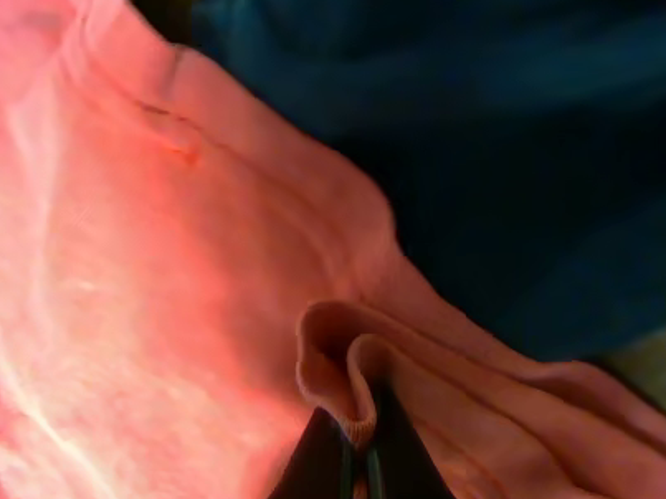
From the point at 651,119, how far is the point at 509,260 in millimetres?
31

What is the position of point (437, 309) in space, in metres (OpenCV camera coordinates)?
(0.019, 0.011, 0.098)

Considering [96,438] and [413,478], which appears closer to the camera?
[413,478]

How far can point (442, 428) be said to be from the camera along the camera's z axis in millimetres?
100

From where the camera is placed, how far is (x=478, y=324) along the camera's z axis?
9.5cm

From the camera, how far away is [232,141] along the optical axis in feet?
0.360

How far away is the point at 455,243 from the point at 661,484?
0.051 m

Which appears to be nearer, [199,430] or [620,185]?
[620,185]

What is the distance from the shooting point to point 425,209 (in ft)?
0.322

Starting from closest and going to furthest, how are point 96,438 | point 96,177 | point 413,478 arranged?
point 413,478
point 96,177
point 96,438

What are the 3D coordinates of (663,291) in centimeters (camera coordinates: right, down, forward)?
(5.1, 0.7, 8.1)

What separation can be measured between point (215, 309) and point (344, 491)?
0.229ft

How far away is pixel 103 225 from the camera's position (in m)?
0.127

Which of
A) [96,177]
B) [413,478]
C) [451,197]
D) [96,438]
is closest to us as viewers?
[413,478]

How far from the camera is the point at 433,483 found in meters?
0.062

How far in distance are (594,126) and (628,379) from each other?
0.136ft

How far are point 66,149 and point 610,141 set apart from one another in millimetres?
112

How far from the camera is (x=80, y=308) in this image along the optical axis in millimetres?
137

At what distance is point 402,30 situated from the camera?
0.307ft

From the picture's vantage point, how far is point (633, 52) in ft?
0.258

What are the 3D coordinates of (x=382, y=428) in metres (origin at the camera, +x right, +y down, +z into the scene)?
(0.007, 0.025, 0.076)

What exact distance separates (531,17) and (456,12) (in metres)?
0.012

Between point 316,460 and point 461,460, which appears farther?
point 461,460
